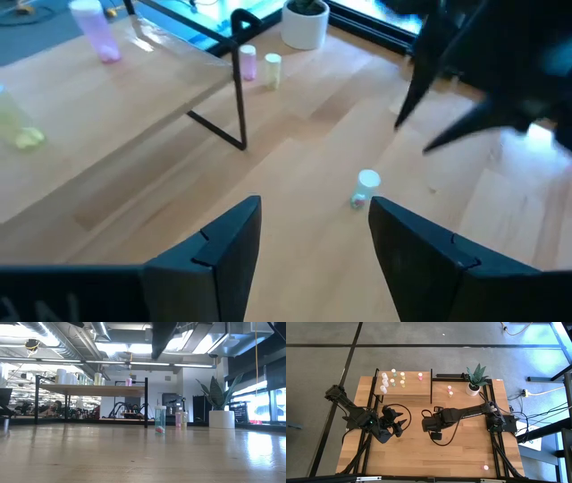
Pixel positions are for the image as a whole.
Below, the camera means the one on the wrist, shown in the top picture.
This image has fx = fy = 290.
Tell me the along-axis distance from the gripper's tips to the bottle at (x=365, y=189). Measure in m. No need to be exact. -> ~0.23 m
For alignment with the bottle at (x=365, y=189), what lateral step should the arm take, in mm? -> right 85 mm
